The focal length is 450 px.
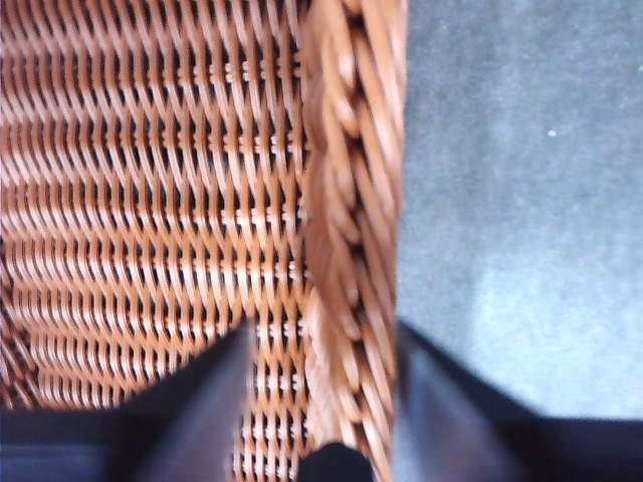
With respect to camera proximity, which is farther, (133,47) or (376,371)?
(133,47)

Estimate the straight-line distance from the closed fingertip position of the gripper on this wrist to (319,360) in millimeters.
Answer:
25

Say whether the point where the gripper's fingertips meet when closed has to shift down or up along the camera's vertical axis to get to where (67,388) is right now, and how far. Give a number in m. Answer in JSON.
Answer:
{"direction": "down", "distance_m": 0.040}

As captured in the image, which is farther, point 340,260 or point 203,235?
point 203,235

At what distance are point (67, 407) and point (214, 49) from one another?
17.1 cm

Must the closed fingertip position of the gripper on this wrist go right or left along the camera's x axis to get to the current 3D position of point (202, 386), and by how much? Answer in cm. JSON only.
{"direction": "left", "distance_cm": 2.0}

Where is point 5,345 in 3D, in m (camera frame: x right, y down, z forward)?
(-0.142, 0.047, 0.198)

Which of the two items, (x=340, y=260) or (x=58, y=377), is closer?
(x=340, y=260)

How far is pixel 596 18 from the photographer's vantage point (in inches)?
4.94

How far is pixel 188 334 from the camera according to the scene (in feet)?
0.581

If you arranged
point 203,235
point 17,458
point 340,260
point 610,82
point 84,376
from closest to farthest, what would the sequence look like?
point 17,458 → point 340,260 → point 610,82 → point 203,235 → point 84,376

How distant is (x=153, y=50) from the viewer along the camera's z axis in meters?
0.144

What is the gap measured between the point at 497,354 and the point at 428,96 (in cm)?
9.5

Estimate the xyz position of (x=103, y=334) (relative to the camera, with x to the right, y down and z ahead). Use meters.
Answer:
(-0.093, 0.040, 0.188)

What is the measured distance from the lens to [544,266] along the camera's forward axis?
0.497ft

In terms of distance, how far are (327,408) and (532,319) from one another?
0.277 ft

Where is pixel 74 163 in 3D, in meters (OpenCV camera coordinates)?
(-0.093, -0.028, 0.166)

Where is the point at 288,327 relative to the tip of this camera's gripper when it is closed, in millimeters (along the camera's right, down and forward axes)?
(-15, 7, 34)

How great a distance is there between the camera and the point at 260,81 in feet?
0.459

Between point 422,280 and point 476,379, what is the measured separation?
0.083m

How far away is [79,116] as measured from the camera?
0.160 m

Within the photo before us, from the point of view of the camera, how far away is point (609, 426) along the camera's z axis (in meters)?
0.063

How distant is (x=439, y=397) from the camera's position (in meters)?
0.077

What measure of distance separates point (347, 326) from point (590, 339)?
4.04 inches

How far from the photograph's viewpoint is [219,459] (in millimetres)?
53

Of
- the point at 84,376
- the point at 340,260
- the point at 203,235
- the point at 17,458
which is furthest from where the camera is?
the point at 84,376
